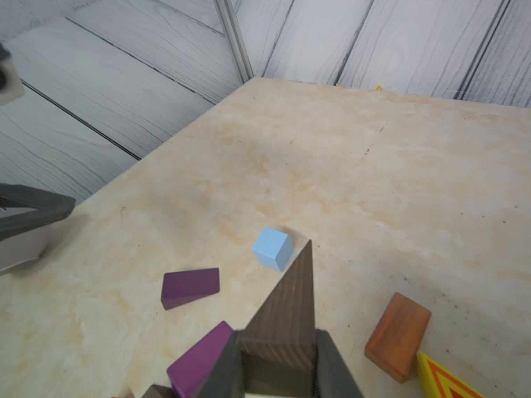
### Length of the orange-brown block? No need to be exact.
About 6cm.

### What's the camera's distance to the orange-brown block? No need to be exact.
About 17cm.

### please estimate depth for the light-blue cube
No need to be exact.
About 23cm.

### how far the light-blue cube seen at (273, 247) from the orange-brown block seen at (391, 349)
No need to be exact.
About 12cm.

